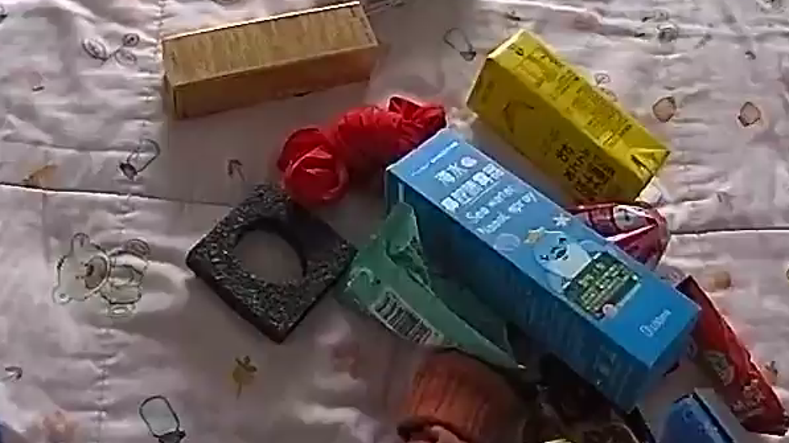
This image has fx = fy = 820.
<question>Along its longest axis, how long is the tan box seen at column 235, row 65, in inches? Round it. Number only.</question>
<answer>5</answer>
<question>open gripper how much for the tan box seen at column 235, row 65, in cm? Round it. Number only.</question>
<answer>5</answer>
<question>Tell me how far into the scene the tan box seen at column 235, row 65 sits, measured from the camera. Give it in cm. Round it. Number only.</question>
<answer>47</answer>
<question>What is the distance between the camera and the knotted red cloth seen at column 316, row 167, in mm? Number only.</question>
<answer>447</answer>
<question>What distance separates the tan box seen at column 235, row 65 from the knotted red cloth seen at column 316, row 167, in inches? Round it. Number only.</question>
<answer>3</answer>
